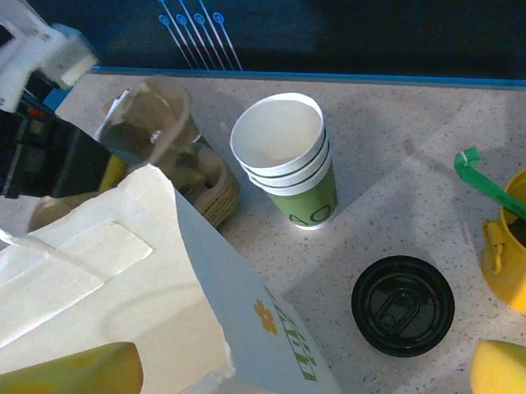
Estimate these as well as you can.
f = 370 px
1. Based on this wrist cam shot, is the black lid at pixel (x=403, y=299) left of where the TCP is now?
nope
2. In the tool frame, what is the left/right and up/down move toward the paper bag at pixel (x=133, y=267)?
left 10.1 cm; down 4.8 cm
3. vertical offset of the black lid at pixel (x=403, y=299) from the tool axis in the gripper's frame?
down 14.4 cm
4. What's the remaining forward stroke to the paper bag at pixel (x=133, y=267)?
approx. 11.6 cm
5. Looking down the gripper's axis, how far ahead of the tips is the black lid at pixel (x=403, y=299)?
approx. 21.0 cm
